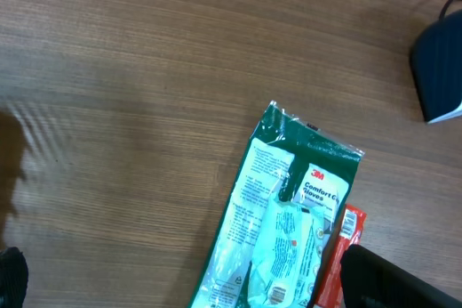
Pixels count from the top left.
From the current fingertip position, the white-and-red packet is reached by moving 15 centimetres to the right, 21 centimetres down and 14 centimetres forward.
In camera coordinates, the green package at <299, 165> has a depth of 33 centimetres.
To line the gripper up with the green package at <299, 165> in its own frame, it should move 12 centimetres to the right and 8 centimetres down.
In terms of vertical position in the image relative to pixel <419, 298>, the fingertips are further up.
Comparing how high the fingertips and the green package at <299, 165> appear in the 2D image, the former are lower.
